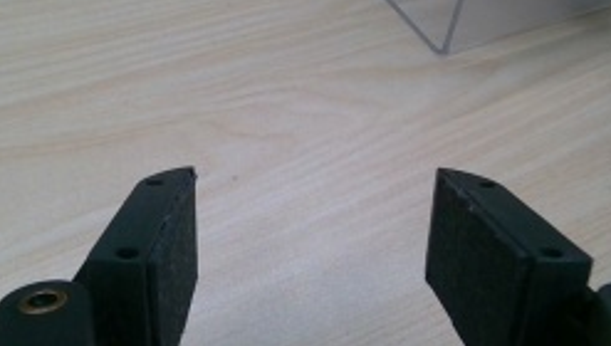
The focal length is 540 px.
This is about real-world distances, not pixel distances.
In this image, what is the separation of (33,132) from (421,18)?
0.546 ft

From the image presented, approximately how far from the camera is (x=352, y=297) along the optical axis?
6.21 inches

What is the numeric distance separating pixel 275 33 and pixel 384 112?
0.202 feet

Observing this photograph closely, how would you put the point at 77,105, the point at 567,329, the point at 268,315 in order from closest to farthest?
the point at 567,329 → the point at 268,315 → the point at 77,105

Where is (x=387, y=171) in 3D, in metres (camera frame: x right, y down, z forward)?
(0.028, 0.000, 0.189)

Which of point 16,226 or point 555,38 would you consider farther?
point 555,38

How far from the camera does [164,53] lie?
221mm

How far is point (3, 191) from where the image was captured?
0.565 feet

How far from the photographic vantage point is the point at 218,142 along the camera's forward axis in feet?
0.630

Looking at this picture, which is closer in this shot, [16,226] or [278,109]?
[16,226]

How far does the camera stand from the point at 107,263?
2.88 inches

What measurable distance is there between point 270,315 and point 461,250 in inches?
2.84

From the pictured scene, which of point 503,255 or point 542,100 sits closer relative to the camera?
point 503,255

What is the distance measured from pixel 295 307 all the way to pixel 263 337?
13 mm

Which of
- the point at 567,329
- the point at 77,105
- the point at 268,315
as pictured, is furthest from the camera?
the point at 77,105

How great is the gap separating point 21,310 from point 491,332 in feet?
0.227

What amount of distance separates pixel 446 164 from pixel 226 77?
0.090 meters

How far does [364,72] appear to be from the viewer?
0.220 metres

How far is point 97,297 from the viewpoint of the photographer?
74 millimetres

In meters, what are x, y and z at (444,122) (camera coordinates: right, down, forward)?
(0.052, -0.019, 0.206)

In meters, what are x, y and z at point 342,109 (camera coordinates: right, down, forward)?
(0.014, -0.023, 0.206)

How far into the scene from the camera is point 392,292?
0.523 feet

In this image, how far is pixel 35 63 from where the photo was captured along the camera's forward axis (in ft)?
0.696
